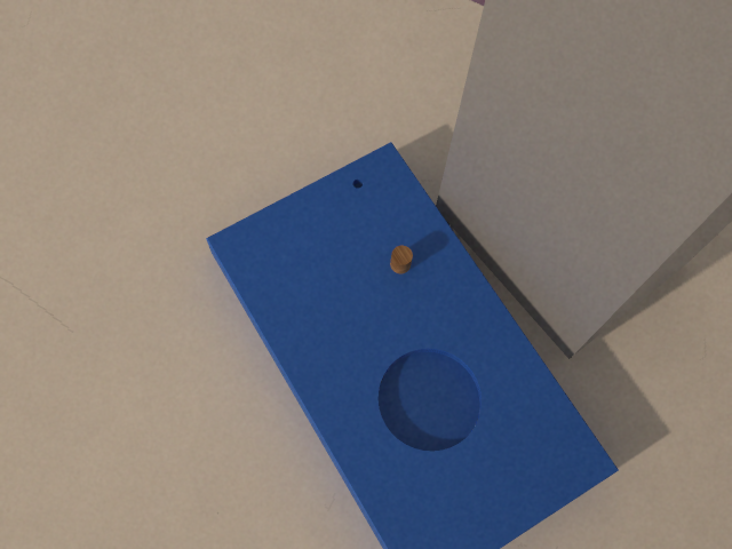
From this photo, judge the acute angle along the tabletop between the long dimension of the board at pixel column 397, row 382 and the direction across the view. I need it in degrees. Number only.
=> 59
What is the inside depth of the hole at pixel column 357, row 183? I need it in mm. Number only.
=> 4
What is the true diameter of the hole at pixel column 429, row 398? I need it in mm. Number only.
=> 39
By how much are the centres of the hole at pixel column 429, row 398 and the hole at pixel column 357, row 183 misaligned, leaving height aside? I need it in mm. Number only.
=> 93
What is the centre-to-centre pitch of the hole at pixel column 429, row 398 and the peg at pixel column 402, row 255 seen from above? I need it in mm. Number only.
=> 55
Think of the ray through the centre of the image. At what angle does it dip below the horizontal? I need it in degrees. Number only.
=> 69
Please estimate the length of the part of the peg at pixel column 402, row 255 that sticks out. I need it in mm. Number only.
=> 9
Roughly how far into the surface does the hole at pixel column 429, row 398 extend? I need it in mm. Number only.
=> 5
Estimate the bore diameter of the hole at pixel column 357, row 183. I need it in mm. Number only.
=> 4
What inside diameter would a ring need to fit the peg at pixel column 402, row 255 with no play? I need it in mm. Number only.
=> 8
